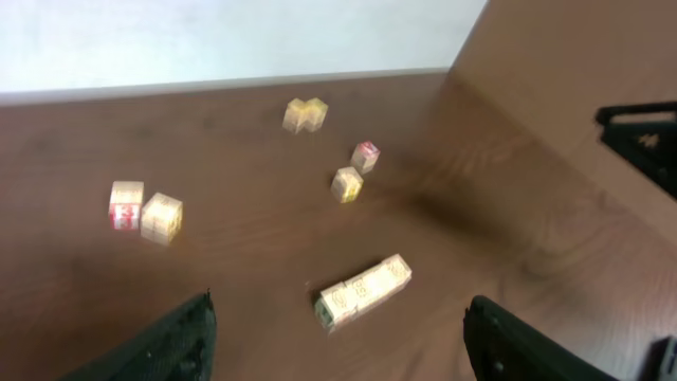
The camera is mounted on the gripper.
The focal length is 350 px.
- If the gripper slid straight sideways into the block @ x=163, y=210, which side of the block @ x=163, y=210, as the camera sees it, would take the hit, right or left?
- right
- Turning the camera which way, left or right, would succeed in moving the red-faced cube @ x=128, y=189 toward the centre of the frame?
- left
